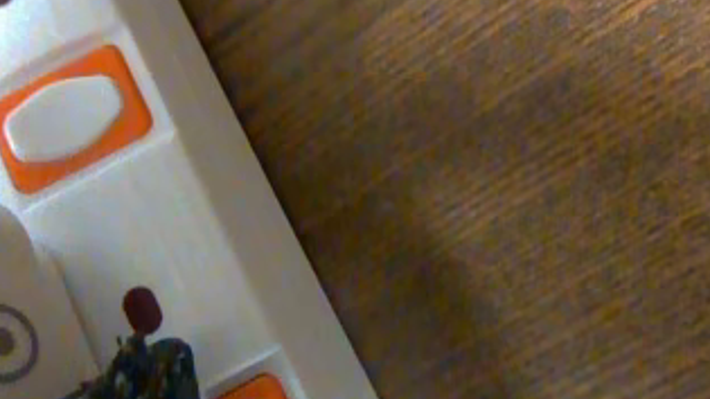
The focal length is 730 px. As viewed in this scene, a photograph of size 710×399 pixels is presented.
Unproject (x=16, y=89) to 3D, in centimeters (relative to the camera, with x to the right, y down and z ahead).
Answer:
(-5.0, -1.7, 12.1)

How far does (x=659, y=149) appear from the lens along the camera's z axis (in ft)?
0.335

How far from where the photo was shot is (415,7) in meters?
0.118

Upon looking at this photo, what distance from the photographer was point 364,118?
4.86 inches

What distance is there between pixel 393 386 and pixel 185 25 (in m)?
0.070

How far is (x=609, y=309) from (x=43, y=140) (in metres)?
0.088

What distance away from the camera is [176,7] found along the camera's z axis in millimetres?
133

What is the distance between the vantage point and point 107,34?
0.388 feet

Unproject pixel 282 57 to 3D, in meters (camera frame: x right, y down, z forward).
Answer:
(-0.012, -0.025, 0.129)

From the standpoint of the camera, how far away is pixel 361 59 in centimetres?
12.3

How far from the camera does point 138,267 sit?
0.113 m

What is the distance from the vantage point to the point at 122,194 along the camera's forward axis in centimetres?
11.5

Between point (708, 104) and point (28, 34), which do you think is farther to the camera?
point (28, 34)

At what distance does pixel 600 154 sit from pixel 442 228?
1.10 inches

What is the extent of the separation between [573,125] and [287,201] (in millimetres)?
51

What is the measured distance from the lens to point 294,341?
0.112 meters

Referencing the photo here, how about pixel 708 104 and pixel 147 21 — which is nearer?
pixel 708 104

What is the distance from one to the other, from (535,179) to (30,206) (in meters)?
0.075

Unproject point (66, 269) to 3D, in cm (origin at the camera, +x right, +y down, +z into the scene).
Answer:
(-4.0, 0.9, 11.6)
